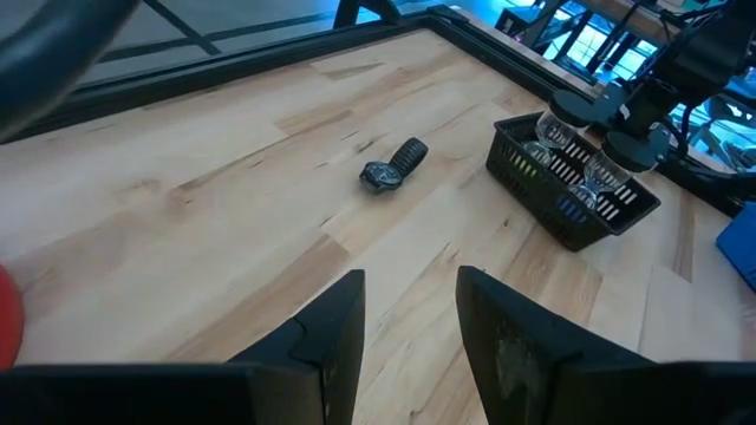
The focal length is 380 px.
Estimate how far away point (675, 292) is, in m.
0.383
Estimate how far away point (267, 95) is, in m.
0.391
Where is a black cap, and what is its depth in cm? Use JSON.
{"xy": [571, 106], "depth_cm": 35.1}
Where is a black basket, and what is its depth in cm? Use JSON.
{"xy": [579, 224], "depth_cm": 35.2}
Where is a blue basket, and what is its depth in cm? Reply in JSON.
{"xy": [736, 241], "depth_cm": 44.5}
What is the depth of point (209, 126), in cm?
33.5
